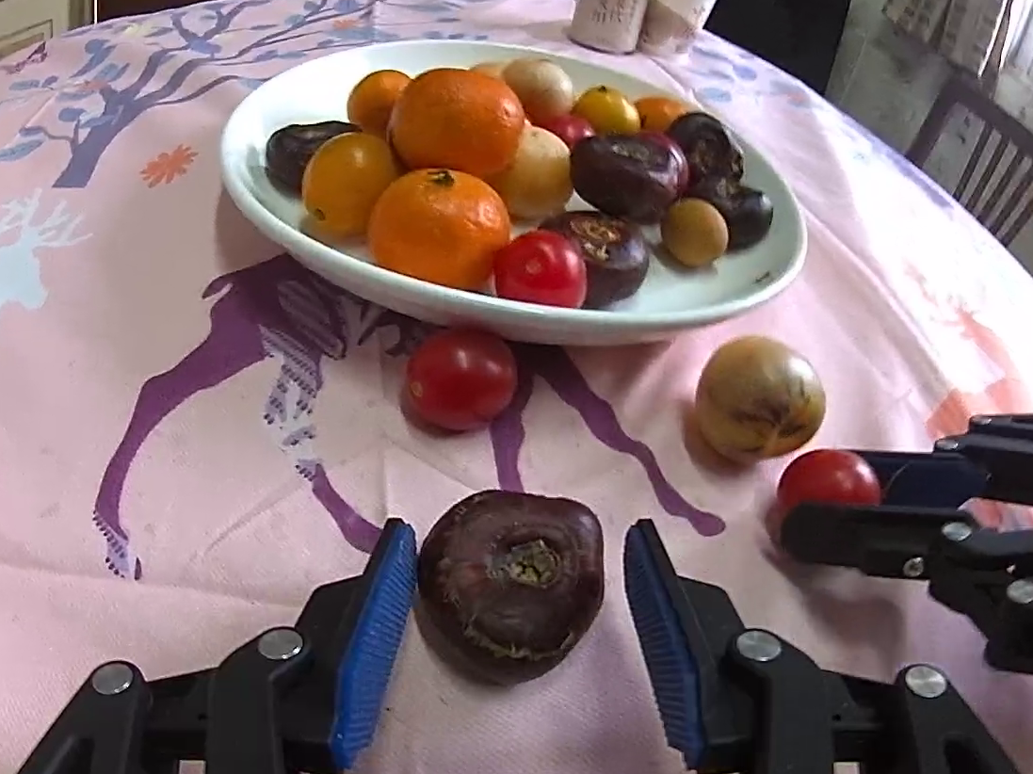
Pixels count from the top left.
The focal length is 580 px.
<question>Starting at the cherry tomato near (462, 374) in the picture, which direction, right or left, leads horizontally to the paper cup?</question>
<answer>right</answer>
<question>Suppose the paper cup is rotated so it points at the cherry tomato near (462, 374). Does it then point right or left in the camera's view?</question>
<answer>left</answer>
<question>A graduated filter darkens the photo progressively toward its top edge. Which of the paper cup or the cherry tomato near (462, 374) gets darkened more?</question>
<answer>the paper cup</answer>
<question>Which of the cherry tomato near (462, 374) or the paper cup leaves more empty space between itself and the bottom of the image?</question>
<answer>the paper cup</answer>
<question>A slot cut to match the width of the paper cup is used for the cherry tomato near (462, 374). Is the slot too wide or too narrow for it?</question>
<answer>too wide</answer>
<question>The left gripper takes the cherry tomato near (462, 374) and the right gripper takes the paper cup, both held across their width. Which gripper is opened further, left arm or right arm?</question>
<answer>right arm</answer>
